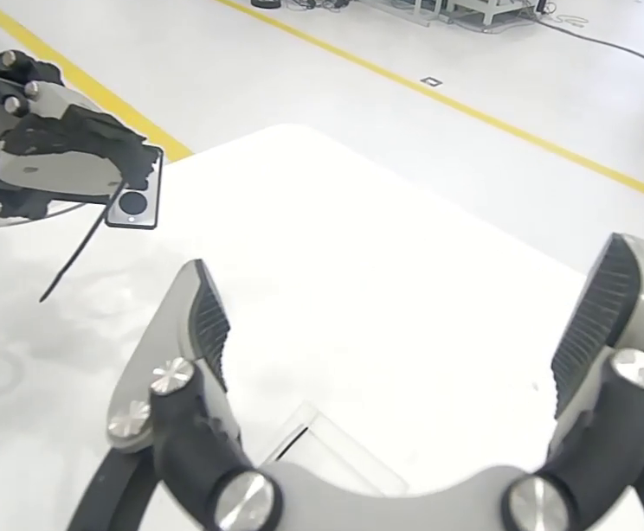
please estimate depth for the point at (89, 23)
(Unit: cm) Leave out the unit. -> 276
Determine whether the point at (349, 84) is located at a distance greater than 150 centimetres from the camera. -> yes
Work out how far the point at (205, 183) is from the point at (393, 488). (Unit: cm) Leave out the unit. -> 43
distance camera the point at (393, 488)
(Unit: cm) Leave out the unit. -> 30
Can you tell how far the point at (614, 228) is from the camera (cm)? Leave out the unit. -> 149
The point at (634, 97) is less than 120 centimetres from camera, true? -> no
